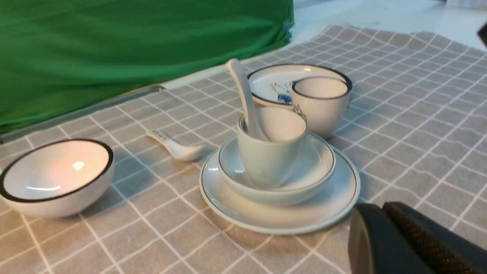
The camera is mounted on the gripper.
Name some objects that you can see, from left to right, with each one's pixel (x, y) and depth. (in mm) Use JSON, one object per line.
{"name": "green cloth", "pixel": [58, 58], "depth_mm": 554}
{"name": "white bowl", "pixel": [62, 178], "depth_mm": 395}
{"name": "white ceramic spoon", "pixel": [180, 152], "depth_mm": 461}
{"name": "white ceramic spoon", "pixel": [234, 66], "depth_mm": 344}
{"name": "white cup", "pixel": [269, 164], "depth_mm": 352}
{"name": "white plate", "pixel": [270, 86], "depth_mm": 644}
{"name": "white bowl", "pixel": [316, 163], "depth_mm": 395}
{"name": "white cup", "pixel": [323, 102], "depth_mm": 436}
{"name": "white plate", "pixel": [339, 194], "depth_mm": 375}

